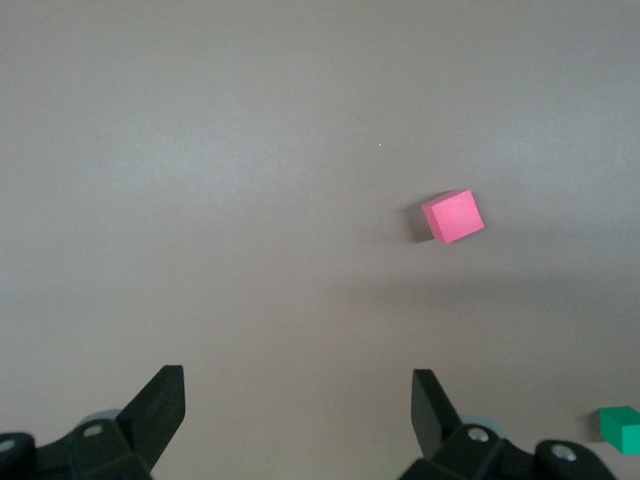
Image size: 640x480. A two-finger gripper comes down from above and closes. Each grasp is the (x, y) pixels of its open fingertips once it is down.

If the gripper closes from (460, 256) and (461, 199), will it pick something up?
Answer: No

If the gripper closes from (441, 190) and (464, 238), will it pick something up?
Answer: Yes

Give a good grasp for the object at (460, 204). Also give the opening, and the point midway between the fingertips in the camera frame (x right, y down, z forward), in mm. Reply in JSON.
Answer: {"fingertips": [[445, 186], [458, 242]], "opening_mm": 86, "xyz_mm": [193, -44, 579]}

